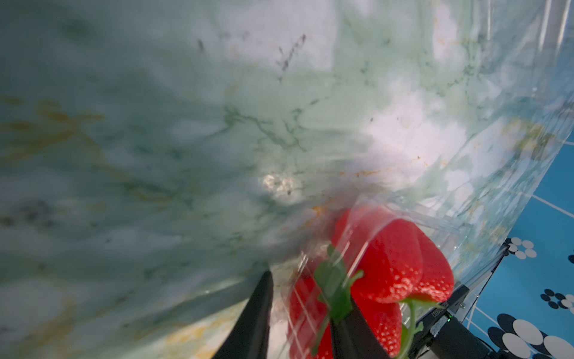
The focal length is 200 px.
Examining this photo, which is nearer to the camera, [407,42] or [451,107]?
[407,42]

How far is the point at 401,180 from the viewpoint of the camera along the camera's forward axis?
12.4 cm

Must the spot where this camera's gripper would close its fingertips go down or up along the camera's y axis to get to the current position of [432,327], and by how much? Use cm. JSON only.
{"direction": "down", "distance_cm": 18.2}

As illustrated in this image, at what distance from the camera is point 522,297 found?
1.581 ft

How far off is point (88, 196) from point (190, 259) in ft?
0.114

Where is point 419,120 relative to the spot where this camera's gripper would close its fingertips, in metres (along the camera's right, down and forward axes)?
(0.067, -0.075, 0.014)

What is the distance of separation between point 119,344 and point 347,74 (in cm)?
12.1

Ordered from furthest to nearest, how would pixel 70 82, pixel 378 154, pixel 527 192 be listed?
pixel 527 192, pixel 378 154, pixel 70 82

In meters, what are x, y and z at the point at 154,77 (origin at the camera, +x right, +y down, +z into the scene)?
(-0.034, -0.021, 0.048)

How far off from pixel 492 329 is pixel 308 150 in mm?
804

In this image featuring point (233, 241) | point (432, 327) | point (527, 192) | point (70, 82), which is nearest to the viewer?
point (70, 82)

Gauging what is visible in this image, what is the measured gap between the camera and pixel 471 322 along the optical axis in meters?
0.574

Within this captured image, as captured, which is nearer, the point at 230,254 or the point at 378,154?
the point at 230,254

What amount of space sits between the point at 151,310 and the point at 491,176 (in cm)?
29.8

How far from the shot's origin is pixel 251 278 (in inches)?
3.56

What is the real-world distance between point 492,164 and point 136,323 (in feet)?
0.956

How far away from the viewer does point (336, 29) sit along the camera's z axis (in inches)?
2.62

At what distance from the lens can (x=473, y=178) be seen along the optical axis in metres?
0.188

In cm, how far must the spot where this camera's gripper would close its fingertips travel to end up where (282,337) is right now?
5.4

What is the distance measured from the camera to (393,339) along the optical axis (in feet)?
0.323

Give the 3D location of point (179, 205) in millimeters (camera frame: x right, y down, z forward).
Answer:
(-36, 11, 62)

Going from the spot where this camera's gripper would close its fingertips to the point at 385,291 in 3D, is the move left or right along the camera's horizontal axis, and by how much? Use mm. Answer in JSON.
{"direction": "right", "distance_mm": 39}

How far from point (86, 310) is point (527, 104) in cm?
32.2

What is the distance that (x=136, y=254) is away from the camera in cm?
6.1

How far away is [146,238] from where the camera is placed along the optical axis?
61 millimetres

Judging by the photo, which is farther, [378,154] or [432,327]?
[432,327]

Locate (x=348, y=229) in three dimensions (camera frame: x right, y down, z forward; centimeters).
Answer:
(2.5, 2.7, 9.7)
